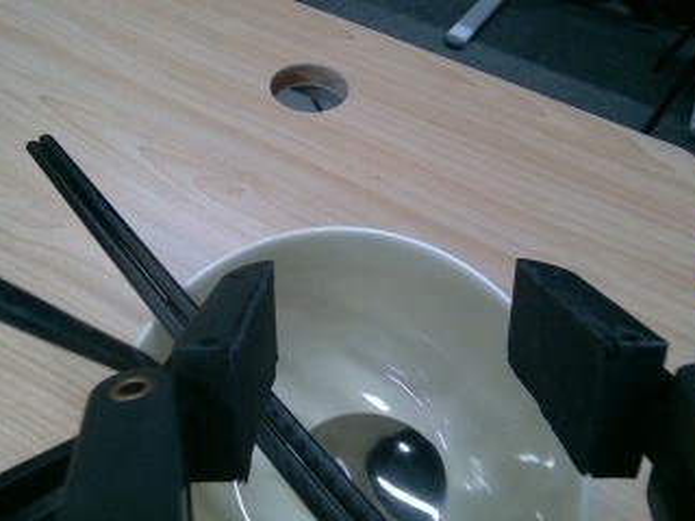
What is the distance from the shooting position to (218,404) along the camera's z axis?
6.8cm

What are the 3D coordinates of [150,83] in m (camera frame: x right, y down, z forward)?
(-0.121, -0.109, 0.291)

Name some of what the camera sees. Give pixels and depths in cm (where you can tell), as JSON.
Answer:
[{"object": "metal spoon", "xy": [398, 465], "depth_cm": 15.8}, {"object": "bowl", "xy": [437, 315], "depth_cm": 15.8}, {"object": "chopsticks", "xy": [111, 229]}]

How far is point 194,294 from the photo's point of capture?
0.120m

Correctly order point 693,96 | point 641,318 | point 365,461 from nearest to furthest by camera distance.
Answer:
point 365,461
point 641,318
point 693,96

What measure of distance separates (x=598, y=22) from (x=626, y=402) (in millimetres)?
1983

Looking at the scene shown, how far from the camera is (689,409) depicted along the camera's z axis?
2.34 inches

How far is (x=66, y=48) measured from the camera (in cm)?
30.1

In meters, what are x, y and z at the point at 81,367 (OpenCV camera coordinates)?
(-0.107, 0.043, 0.191)

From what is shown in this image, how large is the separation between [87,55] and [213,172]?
0.436 feet

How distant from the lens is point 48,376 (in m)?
0.187

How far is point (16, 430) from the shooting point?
17.5 centimetres

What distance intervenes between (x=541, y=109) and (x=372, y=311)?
0.223 m

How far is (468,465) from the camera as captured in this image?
0.525 feet

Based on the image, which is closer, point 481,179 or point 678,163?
point 481,179

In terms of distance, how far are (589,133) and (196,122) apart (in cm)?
24.6

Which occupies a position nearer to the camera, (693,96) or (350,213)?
(350,213)

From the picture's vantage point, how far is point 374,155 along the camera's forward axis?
27.3 centimetres
